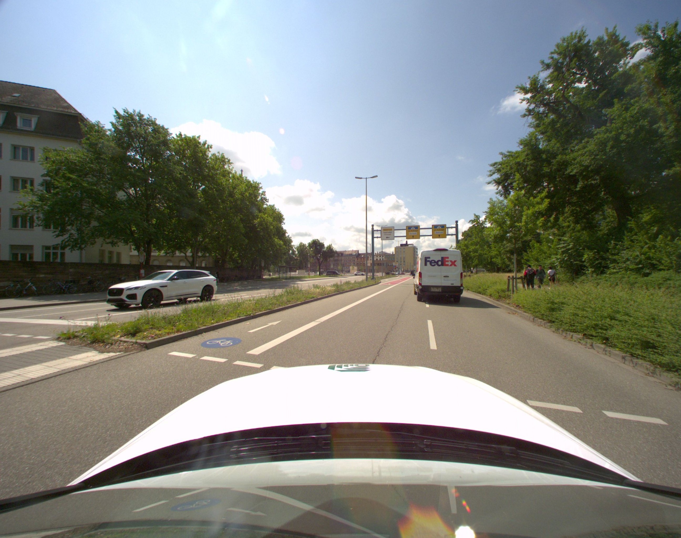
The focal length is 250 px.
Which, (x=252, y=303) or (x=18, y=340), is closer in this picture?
(x=18, y=340)

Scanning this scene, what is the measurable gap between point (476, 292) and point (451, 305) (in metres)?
6.53

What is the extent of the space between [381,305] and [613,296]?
686 centimetres

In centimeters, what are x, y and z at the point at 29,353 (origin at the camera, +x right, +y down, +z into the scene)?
(-537, 145, 434)

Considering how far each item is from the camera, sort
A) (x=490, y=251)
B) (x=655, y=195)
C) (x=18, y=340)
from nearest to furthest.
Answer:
(x=18, y=340) → (x=655, y=195) → (x=490, y=251)

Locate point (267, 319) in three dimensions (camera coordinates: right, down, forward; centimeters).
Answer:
(-226, 149, 744)

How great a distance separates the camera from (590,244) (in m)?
16.4

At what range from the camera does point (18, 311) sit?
11385 mm

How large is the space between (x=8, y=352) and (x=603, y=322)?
10852 millimetres

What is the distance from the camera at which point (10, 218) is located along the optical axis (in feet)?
81.0

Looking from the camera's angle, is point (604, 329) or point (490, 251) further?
point (490, 251)

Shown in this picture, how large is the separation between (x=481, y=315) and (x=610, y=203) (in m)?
16.7

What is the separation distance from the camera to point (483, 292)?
1535cm

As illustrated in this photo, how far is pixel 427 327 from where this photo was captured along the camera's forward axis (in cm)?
661

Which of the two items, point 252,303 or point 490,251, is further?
point 490,251

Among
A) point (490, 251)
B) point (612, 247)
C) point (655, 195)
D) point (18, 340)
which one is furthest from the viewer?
point (490, 251)

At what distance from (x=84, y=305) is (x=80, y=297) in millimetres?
4330

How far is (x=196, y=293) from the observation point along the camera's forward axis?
12.7 meters

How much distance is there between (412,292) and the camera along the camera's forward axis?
1772 centimetres

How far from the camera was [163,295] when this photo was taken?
11.2 metres

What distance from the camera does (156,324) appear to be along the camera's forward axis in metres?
5.80

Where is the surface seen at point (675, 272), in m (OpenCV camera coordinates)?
(14.35, 0.21, 11.06)

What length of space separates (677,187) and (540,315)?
21.5 meters
